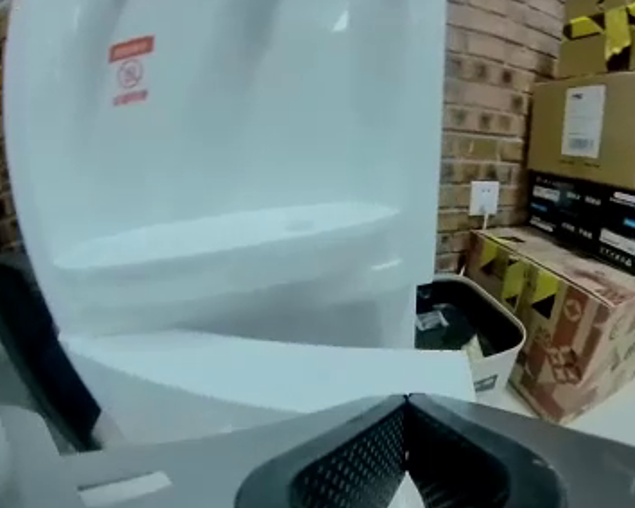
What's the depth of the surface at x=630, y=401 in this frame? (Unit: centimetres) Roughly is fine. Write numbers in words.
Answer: twenty-nine centimetres
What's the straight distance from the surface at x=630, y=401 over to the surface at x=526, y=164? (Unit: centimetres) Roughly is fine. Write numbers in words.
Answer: sixty-seven centimetres
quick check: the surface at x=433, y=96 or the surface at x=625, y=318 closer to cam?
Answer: the surface at x=433, y=96
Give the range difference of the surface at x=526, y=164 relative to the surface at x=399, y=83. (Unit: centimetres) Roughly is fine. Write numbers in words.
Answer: forty centimetres
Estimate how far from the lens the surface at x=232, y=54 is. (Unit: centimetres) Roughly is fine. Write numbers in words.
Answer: fifteen centimetres
